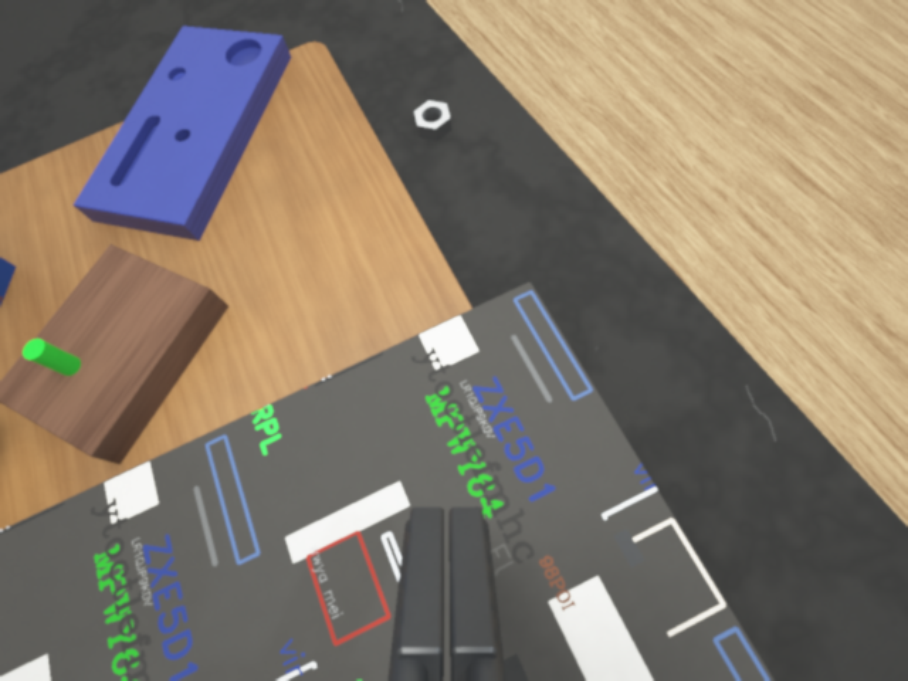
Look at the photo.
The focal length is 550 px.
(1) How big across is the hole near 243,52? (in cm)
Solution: 2 cm.
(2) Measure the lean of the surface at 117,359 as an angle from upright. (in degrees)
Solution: 90 deg.
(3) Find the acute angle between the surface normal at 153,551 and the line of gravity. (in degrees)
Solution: 0 deg.
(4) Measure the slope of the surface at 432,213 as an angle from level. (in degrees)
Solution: 1 deg.
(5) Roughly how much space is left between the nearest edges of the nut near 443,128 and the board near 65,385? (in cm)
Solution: 12 cm.
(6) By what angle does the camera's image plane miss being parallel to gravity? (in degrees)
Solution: 66 deg.
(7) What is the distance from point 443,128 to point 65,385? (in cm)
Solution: 20 cm.
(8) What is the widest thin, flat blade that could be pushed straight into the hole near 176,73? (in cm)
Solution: 1 cm.
